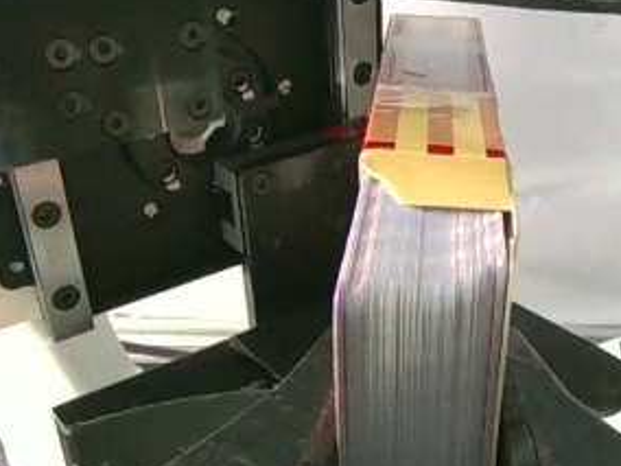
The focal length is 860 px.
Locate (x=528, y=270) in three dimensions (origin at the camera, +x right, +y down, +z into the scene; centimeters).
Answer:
(19.6, 3.4, 76.1)

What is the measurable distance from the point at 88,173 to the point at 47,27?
36mm

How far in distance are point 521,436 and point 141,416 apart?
0.12 m

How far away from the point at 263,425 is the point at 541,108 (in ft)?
1.92

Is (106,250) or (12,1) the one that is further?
(106,250)

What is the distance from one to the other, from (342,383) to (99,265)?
0.12m

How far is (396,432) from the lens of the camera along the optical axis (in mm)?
94

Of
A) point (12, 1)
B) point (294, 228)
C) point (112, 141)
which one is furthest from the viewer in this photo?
point (294, 228)

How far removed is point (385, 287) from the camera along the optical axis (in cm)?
8.8

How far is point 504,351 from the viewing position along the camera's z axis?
0.300 ft

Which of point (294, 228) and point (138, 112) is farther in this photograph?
point (294, 228)

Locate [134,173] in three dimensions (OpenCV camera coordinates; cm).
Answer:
(-3.8, -1.3, 19.8)

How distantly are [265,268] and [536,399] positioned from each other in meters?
0.12

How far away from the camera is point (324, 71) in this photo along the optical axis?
0.696 feet

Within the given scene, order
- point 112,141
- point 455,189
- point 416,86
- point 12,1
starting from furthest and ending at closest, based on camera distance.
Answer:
point 112,141
point 12,1
point 416,86
point 455,189

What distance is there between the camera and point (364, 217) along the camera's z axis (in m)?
0.10

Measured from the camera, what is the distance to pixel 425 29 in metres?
0.18

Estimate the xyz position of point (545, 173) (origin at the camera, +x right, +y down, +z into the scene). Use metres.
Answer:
(0.192, -0.048, 0.685)

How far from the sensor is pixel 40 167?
18.3cm

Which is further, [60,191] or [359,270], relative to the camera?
[60,191]

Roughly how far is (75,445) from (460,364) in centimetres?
12.6

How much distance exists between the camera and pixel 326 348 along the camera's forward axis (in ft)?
0.42

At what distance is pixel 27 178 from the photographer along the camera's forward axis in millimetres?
182
